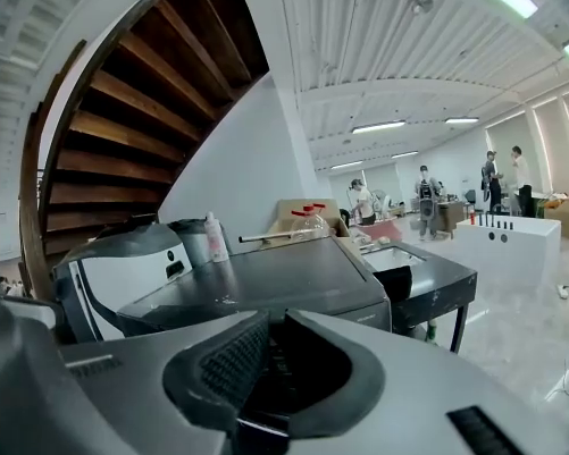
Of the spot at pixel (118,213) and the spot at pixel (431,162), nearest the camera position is the spot at pixel (118,213).
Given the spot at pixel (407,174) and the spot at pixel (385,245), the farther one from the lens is the spot at pixel (407,174).
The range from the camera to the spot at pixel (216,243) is 0.70m.
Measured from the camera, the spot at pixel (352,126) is 3.46m away.
